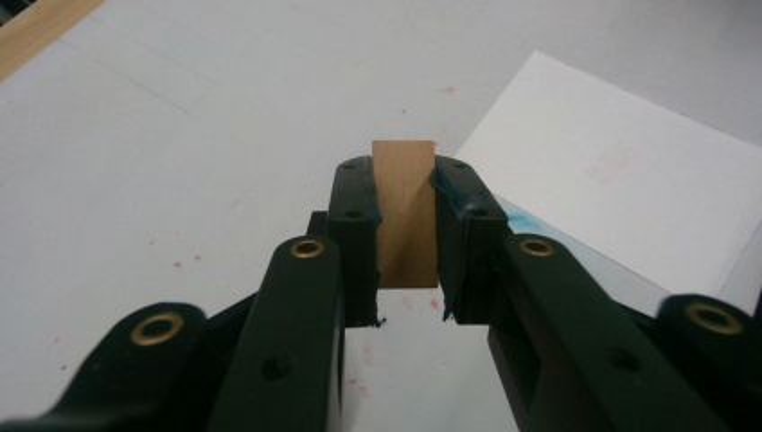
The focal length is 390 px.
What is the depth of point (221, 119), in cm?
26.5
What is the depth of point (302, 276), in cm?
7.0
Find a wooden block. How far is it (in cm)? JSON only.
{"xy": [403, 157], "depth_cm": 10.4}
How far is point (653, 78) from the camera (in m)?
0.248
